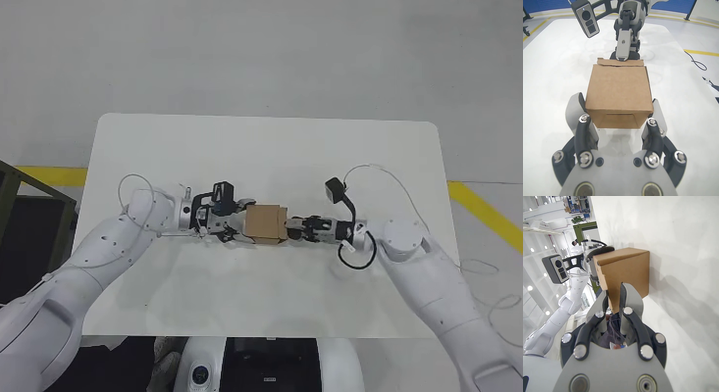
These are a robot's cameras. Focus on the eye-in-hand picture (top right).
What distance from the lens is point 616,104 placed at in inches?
4.01

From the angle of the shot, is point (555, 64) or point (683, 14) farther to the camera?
point (683, 14)

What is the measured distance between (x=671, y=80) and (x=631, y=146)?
7.99 inches

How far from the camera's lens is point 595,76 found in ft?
0.406

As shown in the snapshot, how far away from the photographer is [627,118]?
0.118 m

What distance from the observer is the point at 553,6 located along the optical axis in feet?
6.829

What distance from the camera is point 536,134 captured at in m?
0.145

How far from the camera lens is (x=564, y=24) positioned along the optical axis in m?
0.402

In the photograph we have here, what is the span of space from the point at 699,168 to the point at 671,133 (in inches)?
2.74

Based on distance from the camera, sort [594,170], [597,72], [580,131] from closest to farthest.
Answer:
[594,170] → [580,131] → [597,72]

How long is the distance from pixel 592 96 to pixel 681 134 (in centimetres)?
17.6

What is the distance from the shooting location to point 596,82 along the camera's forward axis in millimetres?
119

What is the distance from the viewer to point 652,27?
43.8 centimetres

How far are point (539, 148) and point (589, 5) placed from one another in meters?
0.273

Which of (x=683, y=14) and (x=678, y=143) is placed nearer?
(x=678, y=143)

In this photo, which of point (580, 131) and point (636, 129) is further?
point (636, 129)

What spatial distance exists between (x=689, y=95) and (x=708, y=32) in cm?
305.8

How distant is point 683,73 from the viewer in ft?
0.869

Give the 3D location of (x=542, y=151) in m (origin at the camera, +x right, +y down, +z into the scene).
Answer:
(-0.127, 0.087, 0.133)

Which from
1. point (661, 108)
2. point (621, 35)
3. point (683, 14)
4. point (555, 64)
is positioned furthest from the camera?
point (683, 14)

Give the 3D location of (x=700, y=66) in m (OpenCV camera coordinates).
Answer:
(1.160, -0.454, 1.245)

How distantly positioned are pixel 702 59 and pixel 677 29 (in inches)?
42.24

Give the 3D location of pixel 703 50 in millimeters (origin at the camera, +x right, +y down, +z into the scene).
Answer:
(1455, -843, 1491)
